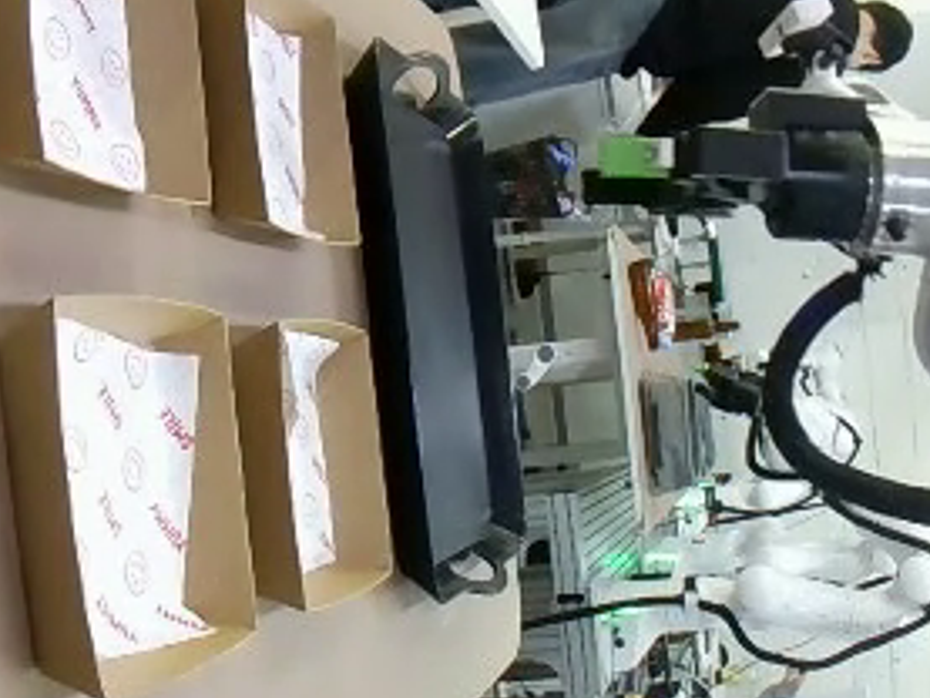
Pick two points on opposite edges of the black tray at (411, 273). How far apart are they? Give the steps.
Actual size: about 41.6 cm
Opposite edges: (410, 59), (465, 593)
Apparent size = sqrt((465 - 410)^2 + (593 - 59)^2) = 537 px
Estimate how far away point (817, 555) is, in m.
2.58
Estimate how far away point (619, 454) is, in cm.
267.0
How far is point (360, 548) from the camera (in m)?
0.73
